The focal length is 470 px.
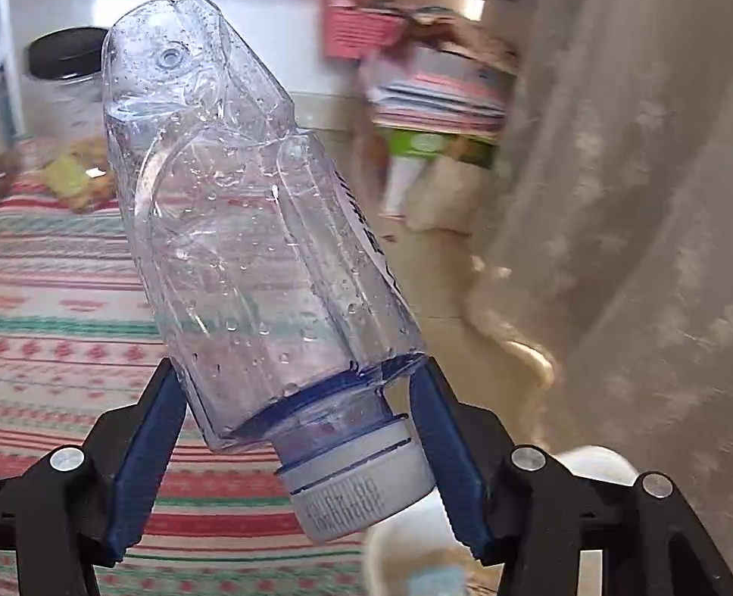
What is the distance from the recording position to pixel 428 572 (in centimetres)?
36.4

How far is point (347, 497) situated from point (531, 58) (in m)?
0.68

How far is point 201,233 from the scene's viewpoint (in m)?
0.10

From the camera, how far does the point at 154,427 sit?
8.6cm

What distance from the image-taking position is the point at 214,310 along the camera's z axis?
0.331 ft

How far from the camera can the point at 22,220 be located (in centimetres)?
35.8

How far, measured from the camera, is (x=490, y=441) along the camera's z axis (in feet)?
0.28

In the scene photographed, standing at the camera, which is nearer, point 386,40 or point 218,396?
point 218,396

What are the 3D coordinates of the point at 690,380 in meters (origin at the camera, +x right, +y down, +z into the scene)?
(0.306, 0.084, 0.356)

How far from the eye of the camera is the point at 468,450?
0.08 m

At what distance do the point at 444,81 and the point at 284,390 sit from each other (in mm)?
754

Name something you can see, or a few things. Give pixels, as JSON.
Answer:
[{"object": "crushed clear plastic bottle", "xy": [248, 227]}, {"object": "curtain", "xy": [716, 212]}]

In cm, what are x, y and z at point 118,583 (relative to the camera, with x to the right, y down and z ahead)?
(-12.6, 16.0, 19.2)

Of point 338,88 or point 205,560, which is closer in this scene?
point 205,560

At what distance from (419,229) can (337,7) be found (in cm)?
49.3

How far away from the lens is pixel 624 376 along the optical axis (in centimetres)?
41.4

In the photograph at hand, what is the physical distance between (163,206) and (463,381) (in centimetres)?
61.0

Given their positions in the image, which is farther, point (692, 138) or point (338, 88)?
point (338, 88)
